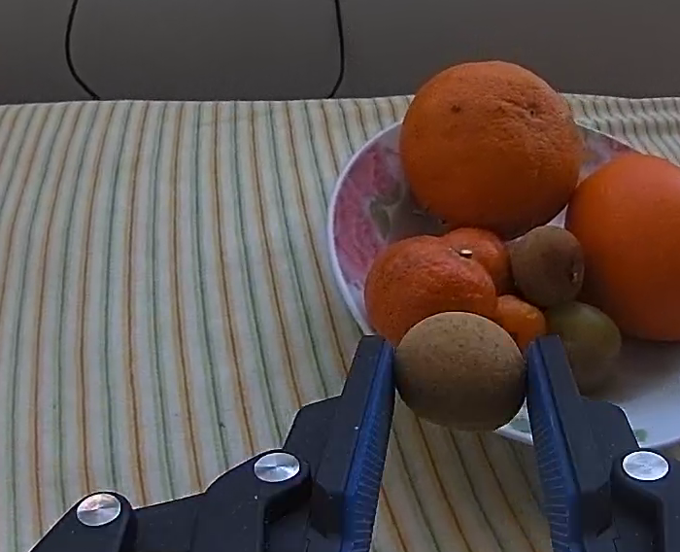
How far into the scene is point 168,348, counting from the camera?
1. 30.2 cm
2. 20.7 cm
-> 2. 20.7 cm
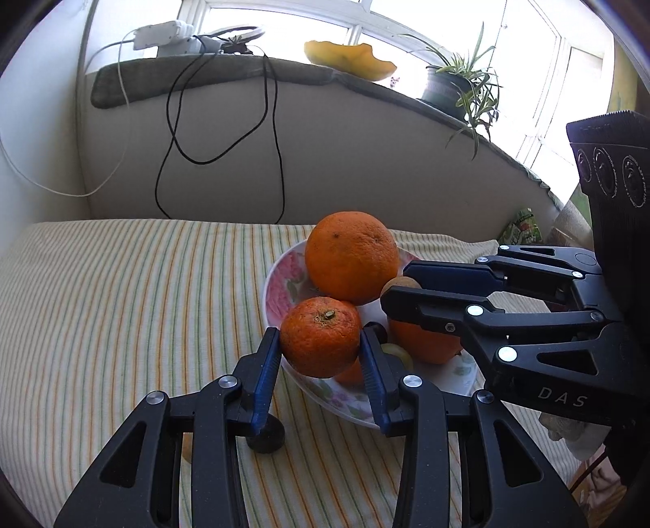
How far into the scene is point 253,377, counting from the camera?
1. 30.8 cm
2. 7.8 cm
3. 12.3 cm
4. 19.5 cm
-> 2. 7.8 cm
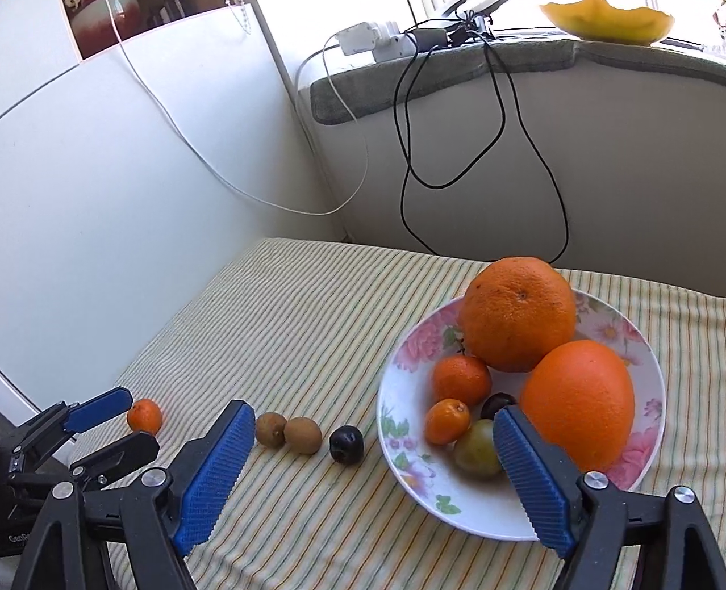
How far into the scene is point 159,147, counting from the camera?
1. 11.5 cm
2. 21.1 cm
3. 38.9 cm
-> 3. 38.9 cm
